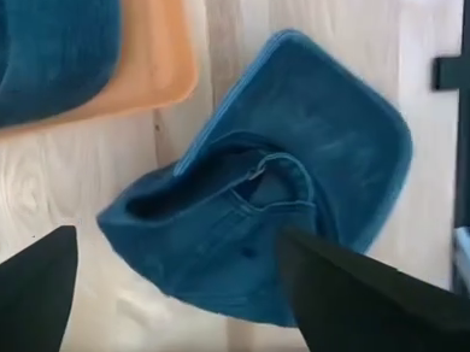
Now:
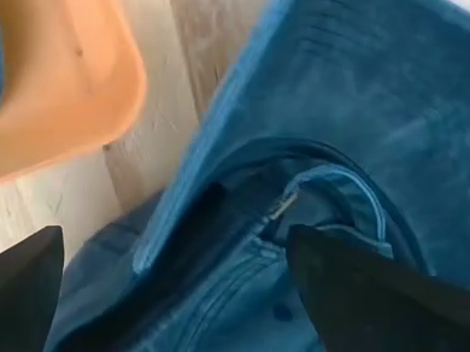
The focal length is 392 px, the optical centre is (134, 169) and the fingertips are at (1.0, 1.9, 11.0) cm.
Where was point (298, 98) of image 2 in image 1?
[271, 114]
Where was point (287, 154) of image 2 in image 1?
[261, 146]
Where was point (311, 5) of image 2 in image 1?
[282, 63]
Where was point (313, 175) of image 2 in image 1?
[275, 157]
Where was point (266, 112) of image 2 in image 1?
[251, 118]
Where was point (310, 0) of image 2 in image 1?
[279, 61]
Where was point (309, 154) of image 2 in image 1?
[274, 149]
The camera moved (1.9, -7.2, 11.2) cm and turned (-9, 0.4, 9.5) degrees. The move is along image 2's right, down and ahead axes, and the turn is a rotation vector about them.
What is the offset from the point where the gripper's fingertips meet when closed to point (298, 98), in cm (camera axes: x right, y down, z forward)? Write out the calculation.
Match in image 1: (271, 114)
Lens distortion: small
With the camera's turn undone = (271, 114) rotated by (9, -0.4, -9.5) degrees = (257, 27)
Parallax in y = 27 - 98 = -71 px
Pixels from centre = 27 - 169 = -142 px
Depth = (focal length × move down - pixels from centre × move ahead) / parallax = (392 × (-7.2) - (-142) × 11.2) / (-71) = (-2822.4 - (-1590.4)) / (-71) = -1232 / (-71) = 17.4 cm
Right of the camera = (x - centre x) × depth / focal length = (298 - 134) × 17.4 / 392 = 7.3 cm
Down from the camera = (y - centre y) × depth / focal length = (98 - 169) × 17.4 / 392 = -3.2 cm
Offset = (right, down, depth) - fingertips = (7.3, -3.2, 17.4) - (1.0, 1.9, 11.0) = (6.3, -5.1, 6.4) cm
Is that point where the fingertips would close? no
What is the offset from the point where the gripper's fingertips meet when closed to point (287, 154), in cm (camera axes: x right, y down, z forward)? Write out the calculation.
Match in image 1: (261, 146)
Lens distortion: small
With the camera's turn undone = (261, 146) rotated by (9, -0.4, -9.5) degrees = (250, 62)
Parallax in y = 62 - 154 = -92 px
Pixels from centre = 62 - 169 = -107 px
Depth = (focal length × move down - pixels from centre × move ahead) / parallax = (392 × (-7.2) - (-107) × 11.2) / (-92) = (-2822.4 - (-1198.4)) / (-92) = -1624 / (-92) = 17.7 cm
Right of the camera = (x - centre x) × depth / focal length = (287 - 134) × 17.7 / 392 = 6.9 cm
Down from the camera = (y - centre y) × depth / focal length = (154 - 169) × 17.7 / 392 = -0.7 cm
Offset = (right, down, depth) - fingertips = (6.9, -0.7, 17.7) - (1.0, 1.9, 11.0) = (5.9, -2.6, 6.7) cm
Is that point where the fingertips would close? no
